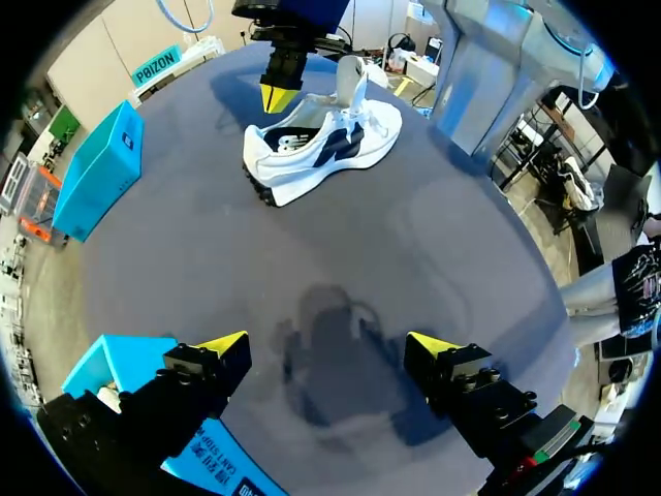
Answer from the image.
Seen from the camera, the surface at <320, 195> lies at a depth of 328 mm.
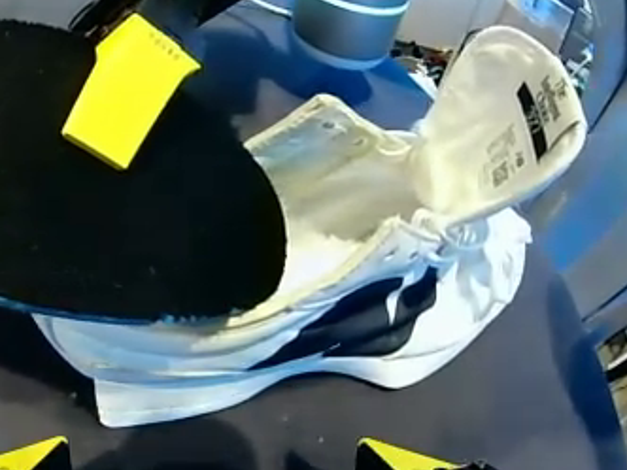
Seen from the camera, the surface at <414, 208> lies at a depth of 198 mm.
